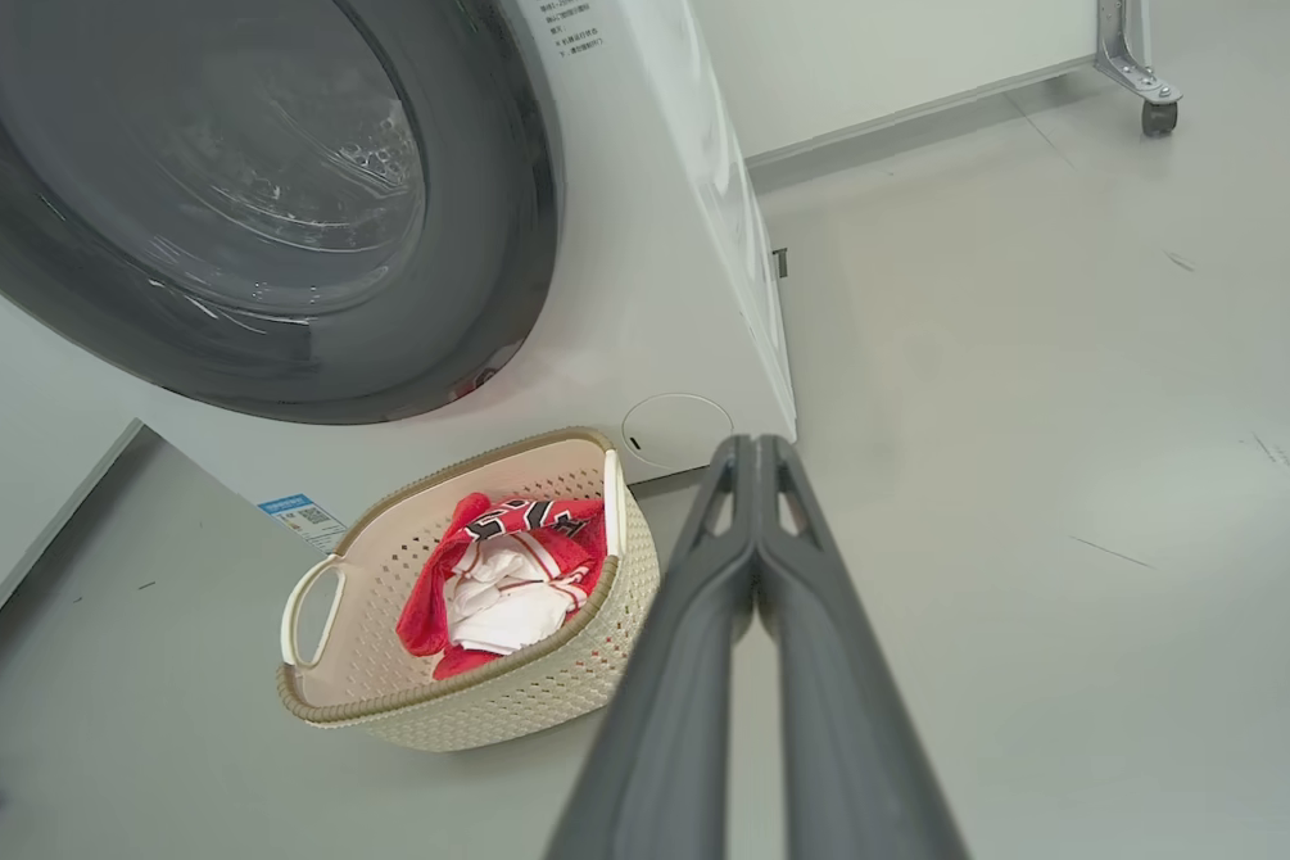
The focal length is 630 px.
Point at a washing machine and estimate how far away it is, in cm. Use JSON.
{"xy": [334, 164], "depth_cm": 46.4}
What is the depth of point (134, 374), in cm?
51.5
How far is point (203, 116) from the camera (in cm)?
44.3
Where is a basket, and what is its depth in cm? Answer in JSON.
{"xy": [493, 695], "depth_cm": 46.0}
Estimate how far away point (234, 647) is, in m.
0.747
